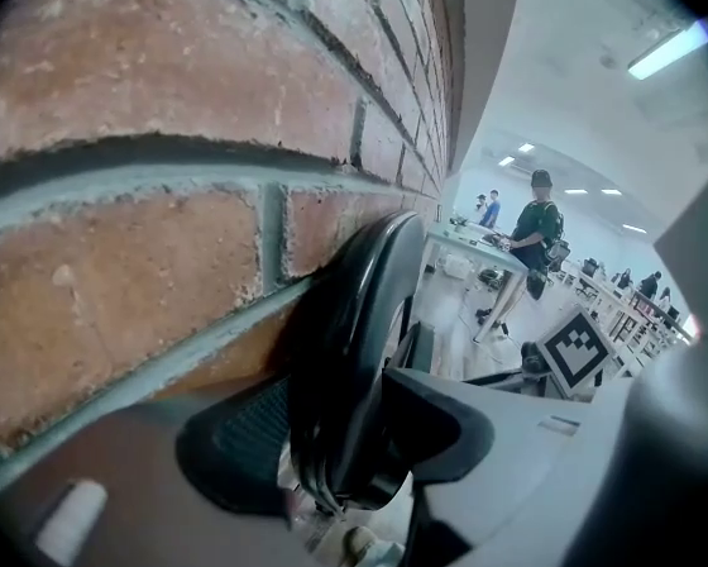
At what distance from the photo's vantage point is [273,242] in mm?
72

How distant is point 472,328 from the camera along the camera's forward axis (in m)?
1.725

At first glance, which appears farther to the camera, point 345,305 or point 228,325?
point 345,305

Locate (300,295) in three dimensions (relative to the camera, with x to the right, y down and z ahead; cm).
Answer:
(-3.0, 0.7, 10.5)

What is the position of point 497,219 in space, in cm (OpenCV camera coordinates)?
(315.8, -138.5, 354.7)

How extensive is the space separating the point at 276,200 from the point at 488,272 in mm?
3530

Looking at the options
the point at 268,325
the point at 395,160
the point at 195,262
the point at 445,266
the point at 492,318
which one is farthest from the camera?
the point at 445,266

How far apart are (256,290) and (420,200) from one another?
1.555ft

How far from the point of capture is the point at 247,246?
0.202ft

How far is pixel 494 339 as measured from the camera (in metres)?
1.624

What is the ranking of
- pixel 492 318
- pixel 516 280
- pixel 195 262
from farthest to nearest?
pixel 492 318
pixel 516 280
pixel 195 262

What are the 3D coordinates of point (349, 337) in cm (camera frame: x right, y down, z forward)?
(-0.2, 2.7, 9.4)

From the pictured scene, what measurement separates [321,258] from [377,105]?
11.4 cm

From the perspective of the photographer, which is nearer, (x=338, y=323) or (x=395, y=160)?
(x=338, y=323)

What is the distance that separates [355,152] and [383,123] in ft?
0.172

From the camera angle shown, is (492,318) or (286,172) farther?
(492,318)

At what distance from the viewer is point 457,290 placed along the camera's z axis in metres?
2.417

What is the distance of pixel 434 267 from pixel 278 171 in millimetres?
2969

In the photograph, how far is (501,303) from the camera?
4.080ft

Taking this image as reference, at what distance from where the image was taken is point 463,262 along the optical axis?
2.741 m

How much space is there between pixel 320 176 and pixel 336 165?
1.6cm

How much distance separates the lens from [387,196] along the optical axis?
0.629 ft

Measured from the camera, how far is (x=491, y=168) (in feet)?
10.761
